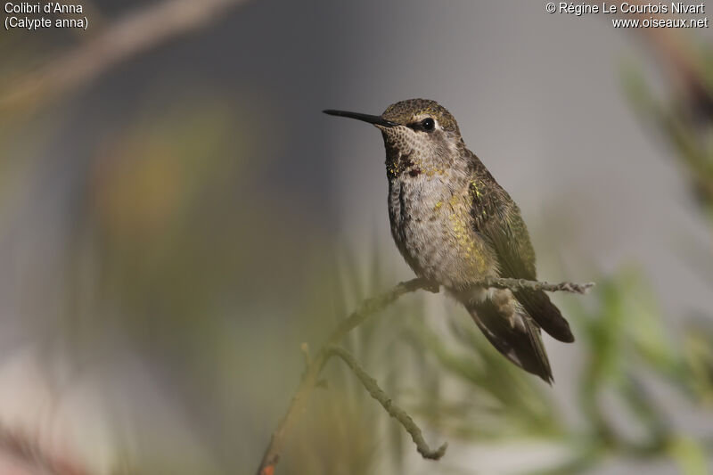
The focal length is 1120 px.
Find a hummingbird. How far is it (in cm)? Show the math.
Position in the image: (463, 230)
Edges: (390, 107), (551, 382)
Apparent size = √((551 − 390)² + (382 − 107)²) = 319 px
Real size ≈ 8.3 cm
Depth = focal length × real size / apparent size = 1120 × 8.3 / 319 = 29.1 cm
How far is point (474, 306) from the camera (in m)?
0.295
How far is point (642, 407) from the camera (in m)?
0.312
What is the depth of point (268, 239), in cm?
27.9
